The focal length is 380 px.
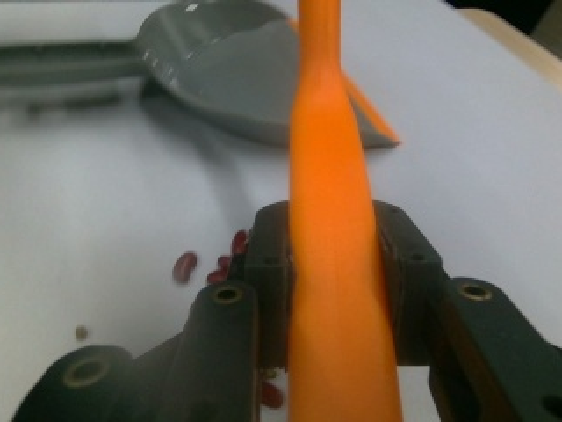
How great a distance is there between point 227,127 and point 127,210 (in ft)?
0.25

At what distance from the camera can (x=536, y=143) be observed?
0.27m

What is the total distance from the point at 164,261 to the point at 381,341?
0.13 m

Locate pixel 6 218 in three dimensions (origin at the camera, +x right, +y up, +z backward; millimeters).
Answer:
(-135, -4, -191)

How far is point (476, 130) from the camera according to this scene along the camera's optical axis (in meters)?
0.28

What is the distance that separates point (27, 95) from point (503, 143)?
12.92 inches

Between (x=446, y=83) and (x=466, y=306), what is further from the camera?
(x=446, y=83)

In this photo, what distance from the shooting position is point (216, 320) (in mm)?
64

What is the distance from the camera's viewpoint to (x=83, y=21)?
32.4 centimetres

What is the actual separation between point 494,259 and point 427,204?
0.05 metres

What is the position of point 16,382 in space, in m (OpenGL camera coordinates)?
(-0.098, -0.064, -0.144)

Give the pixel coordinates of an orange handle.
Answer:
[329,176]

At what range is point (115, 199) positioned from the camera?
0.669ft

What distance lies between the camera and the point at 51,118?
241 millimetres

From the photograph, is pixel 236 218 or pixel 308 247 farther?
pixel 236 218

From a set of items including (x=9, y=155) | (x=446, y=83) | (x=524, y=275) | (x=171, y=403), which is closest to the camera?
(x=171, y=403)

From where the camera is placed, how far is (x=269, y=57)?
30.8cm

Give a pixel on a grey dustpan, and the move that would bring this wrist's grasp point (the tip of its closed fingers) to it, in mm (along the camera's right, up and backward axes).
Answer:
(229, 60), offset (-53, 124, -187)

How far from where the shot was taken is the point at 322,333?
74mm
